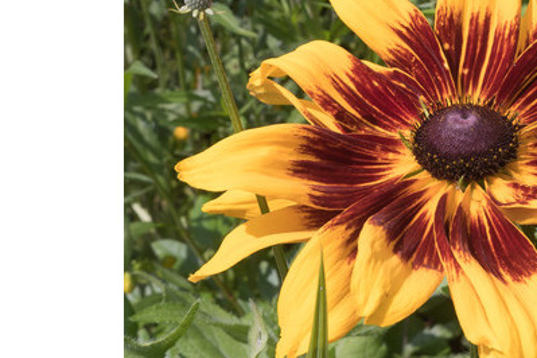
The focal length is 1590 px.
1. what depth is the yellow petal near (501, 290) at
(a) 9.6cm
(b) 29.4cm
(c) 20.3cm
(d) 14.0cm
b
2. Give me the range from the camera to the rudbeckia flower near (467, 159).
(a) 31.8cm
(b) 16.8cm
a
3. The surface at (218, 339) or the surface at (439, 140), which one's closer?
(a) the surface at (439, 140)
(b) the surface at (218, 339)
a
4. How far away from the viewer does the flower disc near (464, 143) sit?
(a) 31.8cm
(b) 15.3cm
(c) 3.6cm
(d) 7.4cm
a
5. Does the surface at (498, 121) sit beyond the 20cm mark from the camera?
(a) Yes
(b) No
a
